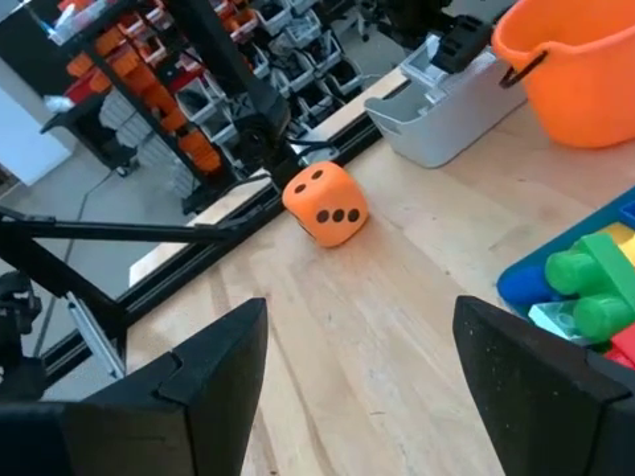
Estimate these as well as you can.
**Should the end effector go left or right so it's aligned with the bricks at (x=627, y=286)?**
right

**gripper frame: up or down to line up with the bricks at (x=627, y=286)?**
down

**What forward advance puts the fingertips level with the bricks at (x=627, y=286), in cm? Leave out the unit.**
12.5

